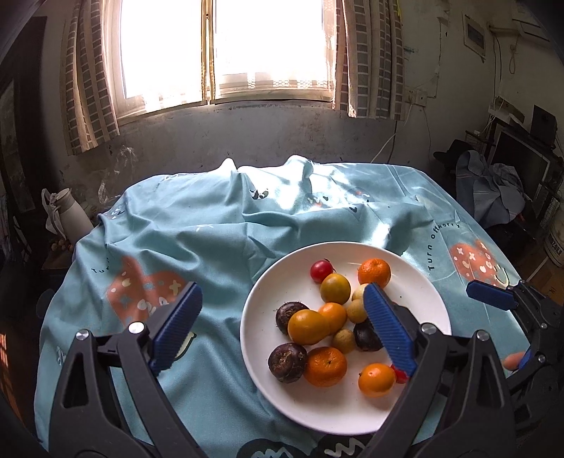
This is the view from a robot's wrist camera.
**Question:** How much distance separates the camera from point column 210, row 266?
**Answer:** Maybe 11.2 in.

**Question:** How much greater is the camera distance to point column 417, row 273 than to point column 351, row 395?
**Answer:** Something like 3.7 in.

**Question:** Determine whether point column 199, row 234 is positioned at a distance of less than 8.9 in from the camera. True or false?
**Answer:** false

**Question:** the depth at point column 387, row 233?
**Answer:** 12.8 in from the camera.

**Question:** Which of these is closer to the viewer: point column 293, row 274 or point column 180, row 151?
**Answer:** Point column 293, row 274 sits closer.

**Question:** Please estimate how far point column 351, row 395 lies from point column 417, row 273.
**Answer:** ~7.3 in

